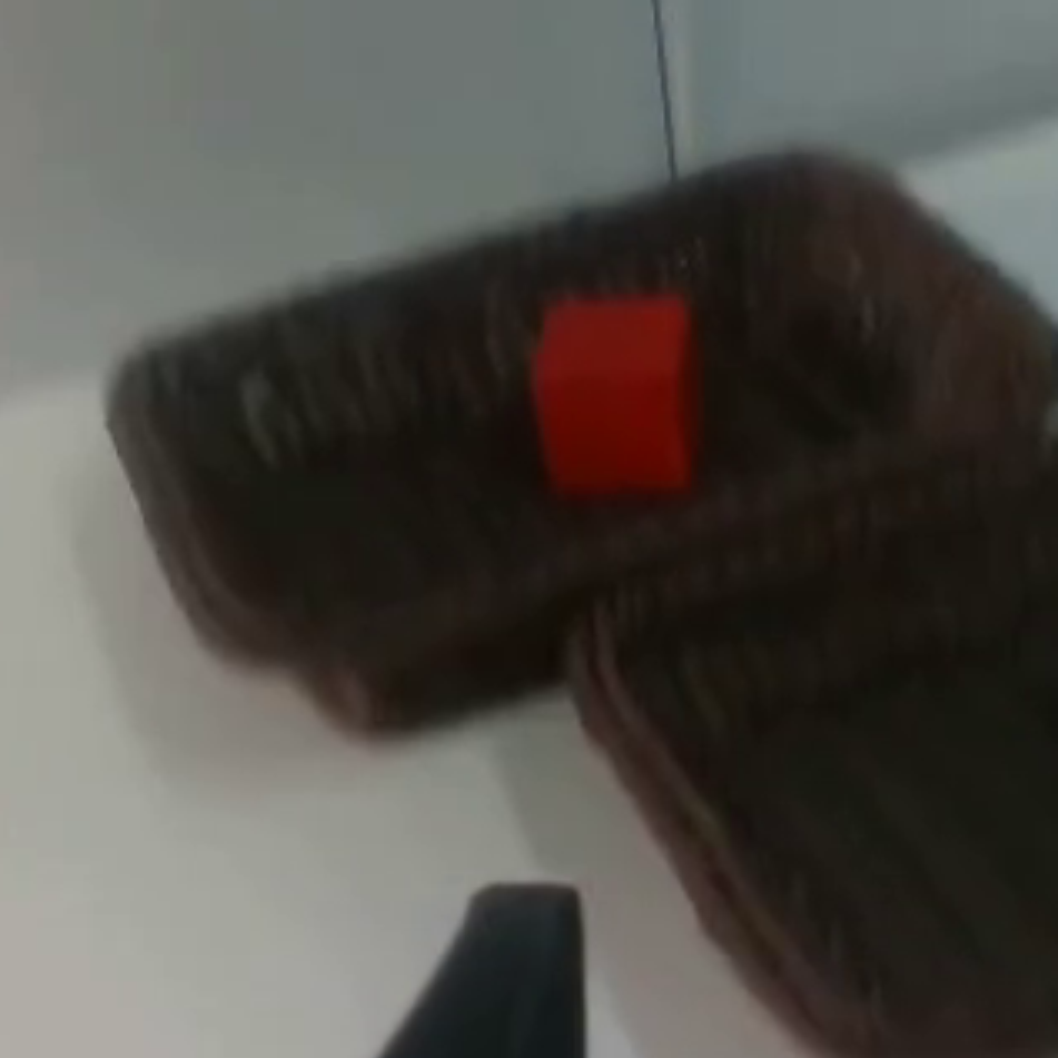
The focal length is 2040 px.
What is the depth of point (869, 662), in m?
0.61
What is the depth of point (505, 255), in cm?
72.3
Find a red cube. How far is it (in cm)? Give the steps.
Location: (612, 355)
Opposite edges: (611, 297), (620, 490)
Apparent span = √((620 − 611)² + (490 − 297)²) = 193 px
Real span ≈ 6.5 cm
Depth = focal length × real span / apparent span = 2040 × 6.5 / 193 = 68.7 cm
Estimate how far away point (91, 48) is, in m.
0.72
